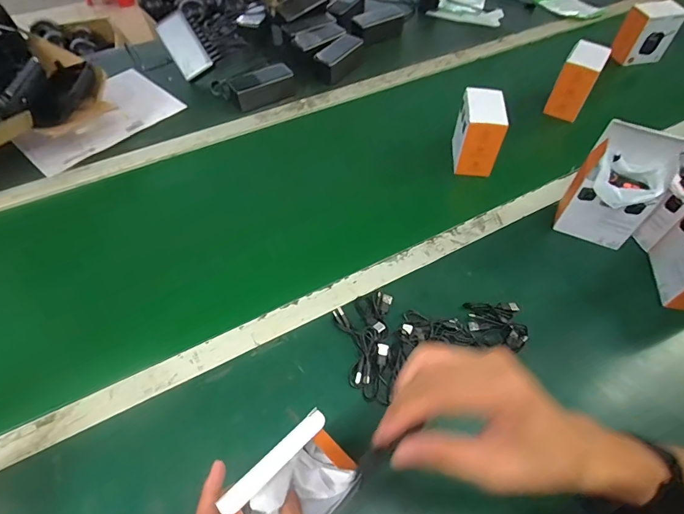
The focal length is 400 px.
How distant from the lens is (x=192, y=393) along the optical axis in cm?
48.5

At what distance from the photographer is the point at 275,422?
1.548 ft

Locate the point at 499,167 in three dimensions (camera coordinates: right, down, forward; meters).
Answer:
(0.376, -0.212, 0.969)

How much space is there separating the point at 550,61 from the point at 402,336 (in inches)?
25.85

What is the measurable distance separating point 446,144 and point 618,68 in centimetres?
57.0

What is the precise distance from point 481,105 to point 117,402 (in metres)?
0.682

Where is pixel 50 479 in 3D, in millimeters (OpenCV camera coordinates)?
(-312, 238, 432)

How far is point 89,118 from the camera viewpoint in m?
0.739

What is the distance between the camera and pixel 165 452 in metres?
0.450

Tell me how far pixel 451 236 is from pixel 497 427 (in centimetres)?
42.2

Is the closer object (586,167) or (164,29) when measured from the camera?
(586,167)

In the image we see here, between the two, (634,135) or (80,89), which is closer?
(634,135)

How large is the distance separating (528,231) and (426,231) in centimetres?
35.2

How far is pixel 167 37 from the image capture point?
84.7 centimetres

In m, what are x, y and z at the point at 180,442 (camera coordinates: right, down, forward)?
(-0.183, 0.209, 0.455)

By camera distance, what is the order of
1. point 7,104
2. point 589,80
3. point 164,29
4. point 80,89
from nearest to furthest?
1. point 7,104
2. point 80,89
3. point 589,80
4. point 164,29

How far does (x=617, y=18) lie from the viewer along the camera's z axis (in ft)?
2.795

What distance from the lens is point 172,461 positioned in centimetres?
44.6

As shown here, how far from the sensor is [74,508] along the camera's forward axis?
0.417 metres

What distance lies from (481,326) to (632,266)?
255 mm

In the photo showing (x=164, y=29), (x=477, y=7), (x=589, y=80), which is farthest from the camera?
(x=477, y=7)

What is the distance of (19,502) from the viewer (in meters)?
0.419

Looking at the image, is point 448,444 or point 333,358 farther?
point 333,358
